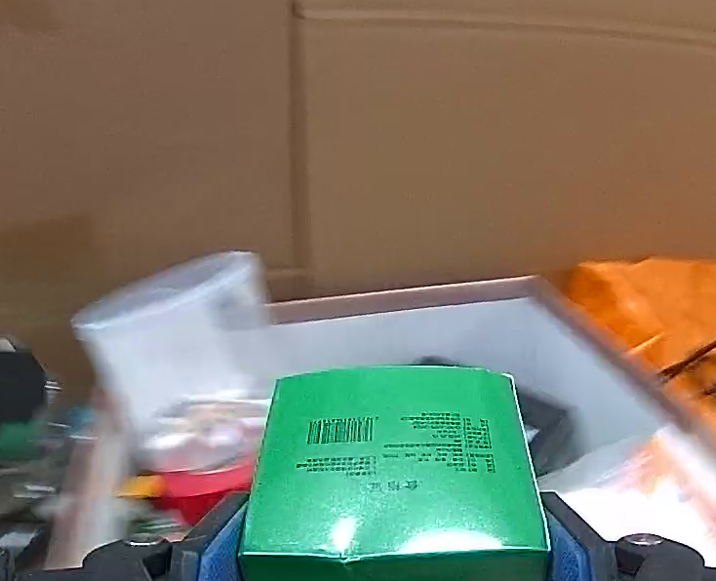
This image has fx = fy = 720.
i need the depth for the spot at <219, 329>
A. 0.37 m
B. 0.19 m
C. 0.10 m
A
Which one is more in the foreground, the spot at <564, 539> or the spot at <612, 171>?
A. the spot at <564, 539>
B. the spot at <612, 171>
A
Find out if the spot at <605, 168> is farther than 0.2 m from the camera
A. Yes
B. No
A
Please tell me the depth of the spot at <461, 73> as seen from the camera.
A. 1.08 m
B. 0.28 m
C. 0.44 m
D. 0.69 m
C
the camera and the spot at <82, 419> less than 0.74 m apart?
A. Yes
B. No
A
Find the distance between the spot at <183, 83> and the camera.
A. 0.23 m
B. 0.74 m
C. 0.41 m
D. 0.13 m
C
